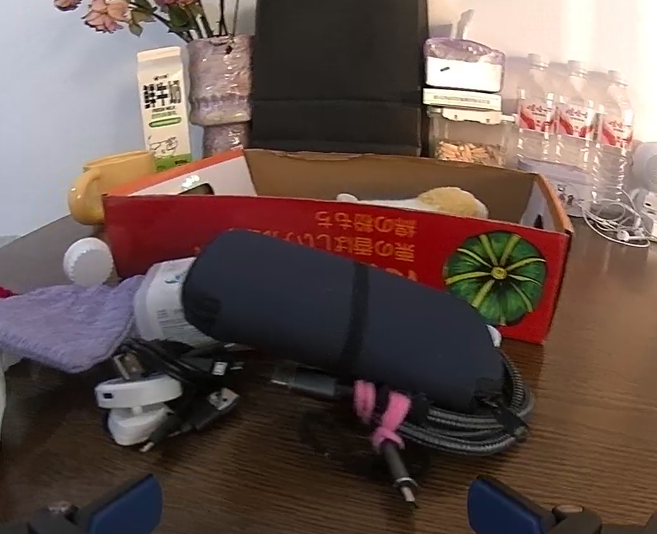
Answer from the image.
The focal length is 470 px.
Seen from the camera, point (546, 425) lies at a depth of 196 millimetres.
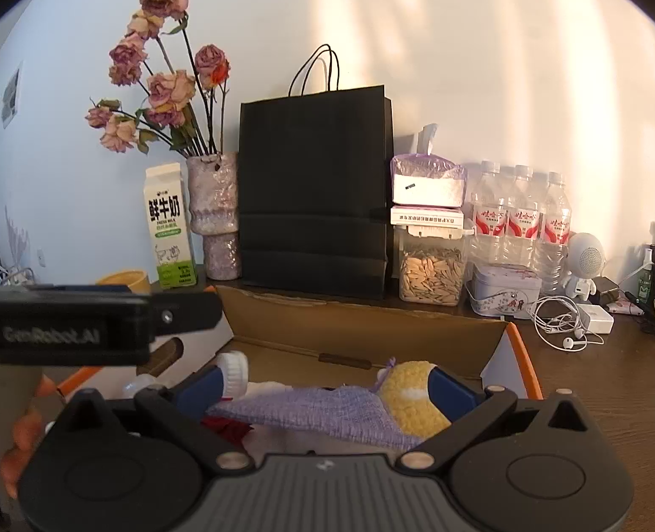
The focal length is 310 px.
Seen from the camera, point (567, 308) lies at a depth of 389 millimetres.
